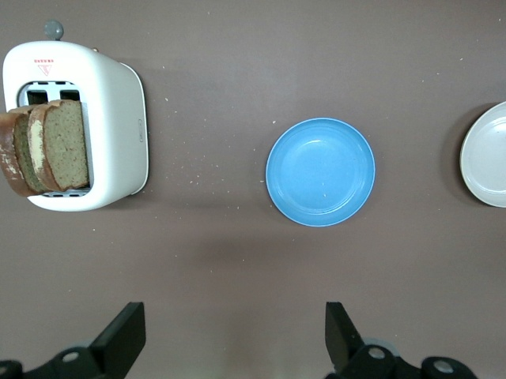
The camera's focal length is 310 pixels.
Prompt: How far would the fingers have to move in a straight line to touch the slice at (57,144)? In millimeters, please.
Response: Around 309 millimeters to the slice at (57,144).

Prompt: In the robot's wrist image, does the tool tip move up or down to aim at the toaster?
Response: Shift up, then it points at the toaster.

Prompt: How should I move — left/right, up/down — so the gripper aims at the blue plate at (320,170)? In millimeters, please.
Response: Shift 129 millimeters right and 69 millimeters up.

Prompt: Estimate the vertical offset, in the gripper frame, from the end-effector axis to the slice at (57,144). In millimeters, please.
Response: Move 102 millimeters up.

